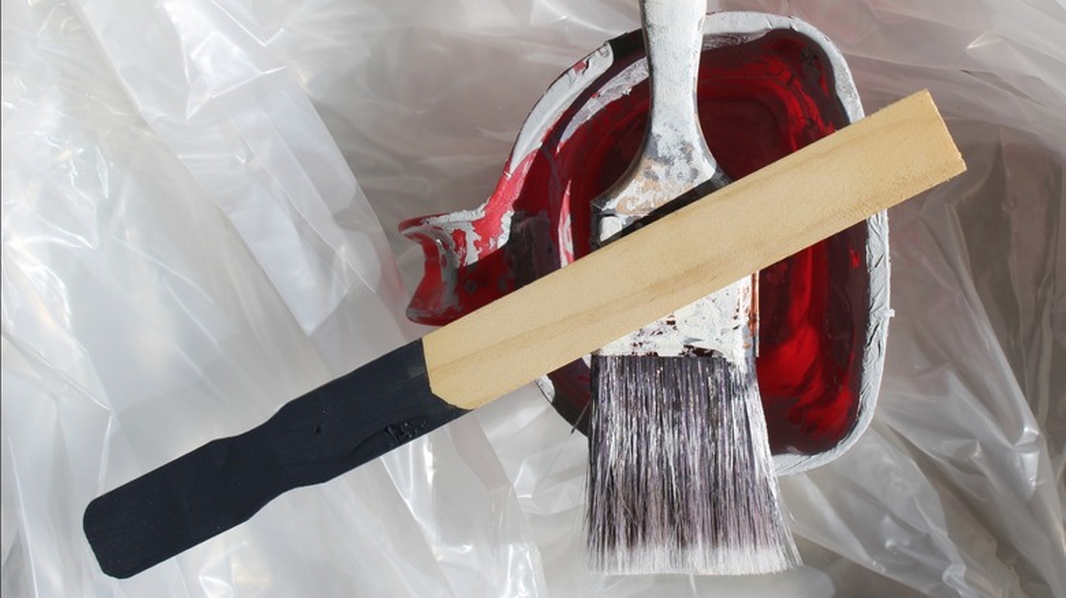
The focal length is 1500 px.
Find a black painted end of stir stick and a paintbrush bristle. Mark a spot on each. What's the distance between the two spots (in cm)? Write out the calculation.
Black painted end of stir stick: pixel (267, 463), depth ≈ 46.2 cm
Paintbrush bristle: pixel (682, 470), depth ≈ 47.8 cm
Gap across the image ≈ 13.0 cm
Depth gap = 47.8 − 46.2 = 1.6 cm
Total distance = √(gap across the image² + depth gap²) = √(13.0² + 1.6²) = 13.1 cm
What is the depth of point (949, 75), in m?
0.541
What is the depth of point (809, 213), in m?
0.419
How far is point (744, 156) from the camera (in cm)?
54.8
